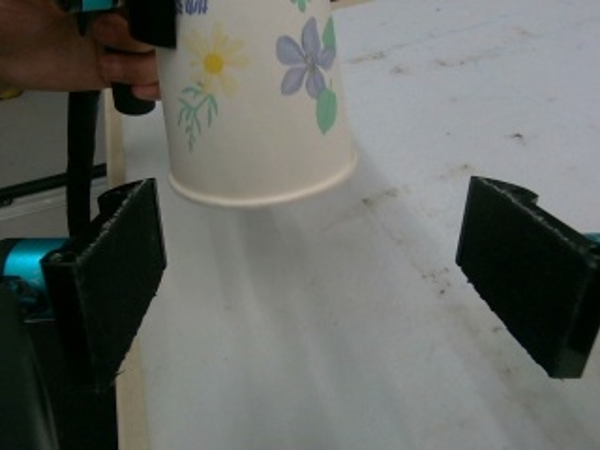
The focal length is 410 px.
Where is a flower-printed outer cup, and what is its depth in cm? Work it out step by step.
Position in the image: (261, 149)
Edge pixels: (163, 109), (342, 90)
Apparent size = √((342 - 163)² + (109 - 90)²) = 180 px
Physical size ≈ 5.9 cm
Depth = focal length · physical size / apparent size = 410 · 5.9 / 180 = 13.4 cm
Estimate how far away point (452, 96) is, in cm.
31.3
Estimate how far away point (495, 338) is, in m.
0.173
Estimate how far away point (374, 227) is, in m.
0.227
